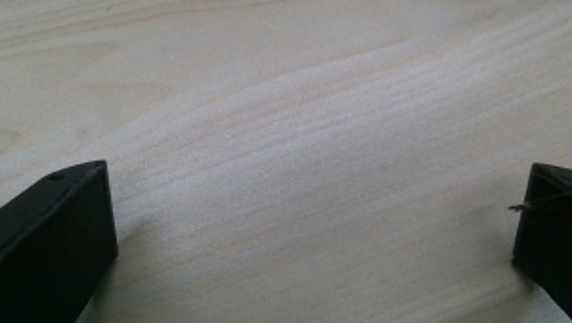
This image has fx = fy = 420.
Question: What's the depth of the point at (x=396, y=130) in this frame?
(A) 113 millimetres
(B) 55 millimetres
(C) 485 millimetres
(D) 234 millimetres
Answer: (A)

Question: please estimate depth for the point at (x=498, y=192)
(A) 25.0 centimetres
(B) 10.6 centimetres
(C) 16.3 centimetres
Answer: (B)

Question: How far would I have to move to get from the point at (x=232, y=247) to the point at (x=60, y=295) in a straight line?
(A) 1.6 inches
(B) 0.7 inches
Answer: (A)

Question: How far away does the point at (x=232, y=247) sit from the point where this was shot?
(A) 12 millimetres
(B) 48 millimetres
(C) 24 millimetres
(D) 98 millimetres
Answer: (D)

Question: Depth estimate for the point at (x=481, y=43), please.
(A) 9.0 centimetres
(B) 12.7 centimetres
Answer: (B)

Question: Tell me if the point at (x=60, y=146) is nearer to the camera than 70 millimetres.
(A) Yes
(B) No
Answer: (B)

